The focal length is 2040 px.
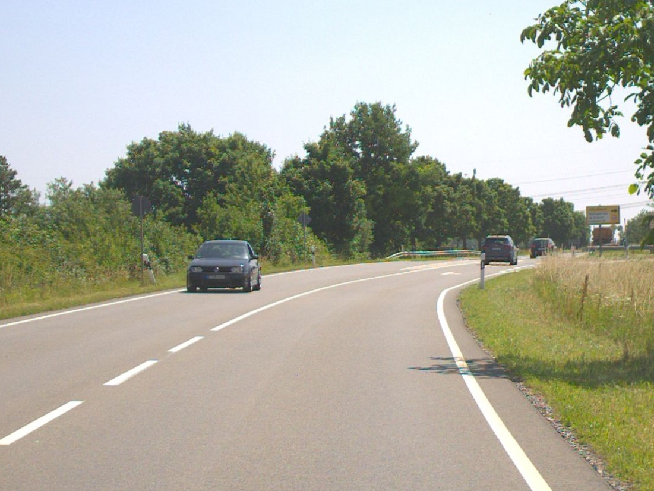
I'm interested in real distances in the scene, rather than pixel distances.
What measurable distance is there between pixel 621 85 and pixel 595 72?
40 cm

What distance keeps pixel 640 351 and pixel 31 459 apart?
47.1 feet

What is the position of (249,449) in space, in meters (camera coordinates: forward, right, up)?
(14.37, -0.55, -1.43)

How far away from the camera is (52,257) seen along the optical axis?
54.2 meters

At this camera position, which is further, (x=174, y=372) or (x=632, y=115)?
(x=632, y=115)

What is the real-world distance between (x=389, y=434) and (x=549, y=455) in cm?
177

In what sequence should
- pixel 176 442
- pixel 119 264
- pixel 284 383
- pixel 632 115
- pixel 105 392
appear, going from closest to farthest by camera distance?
pixel 176 442
pixel 105 392
pixel 284 383
pixel 632 115
pixel 119 264

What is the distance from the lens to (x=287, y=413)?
17290 mm

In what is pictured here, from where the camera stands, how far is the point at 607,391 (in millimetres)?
20370

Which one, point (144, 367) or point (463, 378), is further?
point (144, 367)

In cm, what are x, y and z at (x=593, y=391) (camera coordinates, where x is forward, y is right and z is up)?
(2021, 265, -144)

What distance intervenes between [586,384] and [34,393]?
5614 mm

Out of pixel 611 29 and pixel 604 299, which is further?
pixel 604 299

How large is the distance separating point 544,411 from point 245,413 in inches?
102

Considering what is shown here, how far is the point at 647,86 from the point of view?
82.3ft

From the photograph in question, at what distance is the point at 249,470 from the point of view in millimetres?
13079

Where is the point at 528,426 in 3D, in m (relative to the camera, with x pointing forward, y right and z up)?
(16.17, 1.61, -1.43)

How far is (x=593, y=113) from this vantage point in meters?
24.2

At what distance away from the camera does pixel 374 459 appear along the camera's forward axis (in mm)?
13828

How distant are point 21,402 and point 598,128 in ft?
34.5

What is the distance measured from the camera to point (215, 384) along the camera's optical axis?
20.3 m

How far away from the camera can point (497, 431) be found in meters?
15.9

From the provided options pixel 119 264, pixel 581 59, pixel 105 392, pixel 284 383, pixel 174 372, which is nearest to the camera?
pixel 105 392
